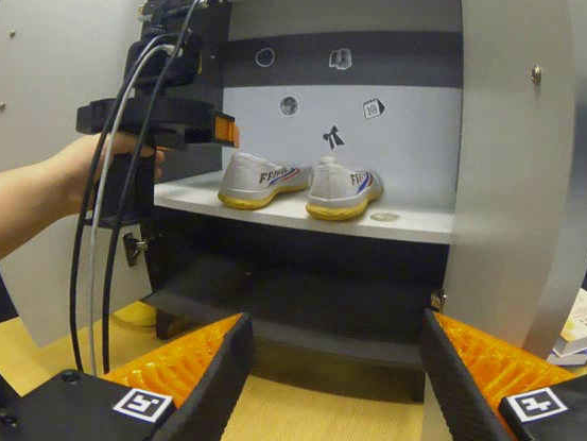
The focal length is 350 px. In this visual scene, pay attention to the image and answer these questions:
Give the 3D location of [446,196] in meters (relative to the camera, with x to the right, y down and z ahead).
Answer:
(0.246, -0.041, 0.510)

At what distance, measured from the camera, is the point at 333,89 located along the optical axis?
592 mm

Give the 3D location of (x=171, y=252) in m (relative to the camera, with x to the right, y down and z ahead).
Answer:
(-0.231, 0.072, 0.614)

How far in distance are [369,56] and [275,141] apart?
26.7 centimetres

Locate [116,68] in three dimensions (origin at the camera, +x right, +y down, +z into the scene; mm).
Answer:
(-278, -243, 415)

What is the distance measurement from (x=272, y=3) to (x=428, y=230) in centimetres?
60.3

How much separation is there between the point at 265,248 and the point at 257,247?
0.069ft

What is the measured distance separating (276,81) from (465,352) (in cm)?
64.8

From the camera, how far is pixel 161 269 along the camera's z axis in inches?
23.45

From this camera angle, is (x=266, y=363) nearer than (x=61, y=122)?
No

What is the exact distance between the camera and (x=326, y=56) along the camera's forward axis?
0.576 meters

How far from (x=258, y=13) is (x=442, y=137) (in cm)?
48.3

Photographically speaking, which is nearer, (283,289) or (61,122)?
(61,122)

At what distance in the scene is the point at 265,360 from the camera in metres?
0.555

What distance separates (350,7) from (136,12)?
398mm

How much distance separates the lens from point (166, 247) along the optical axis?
0.597m

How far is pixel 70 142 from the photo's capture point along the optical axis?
1.276 feet

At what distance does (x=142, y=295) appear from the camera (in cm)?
56.2

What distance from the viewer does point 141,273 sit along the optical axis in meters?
0.555

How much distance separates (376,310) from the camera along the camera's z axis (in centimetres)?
54.6

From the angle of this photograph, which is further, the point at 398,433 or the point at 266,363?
the point at 266,363
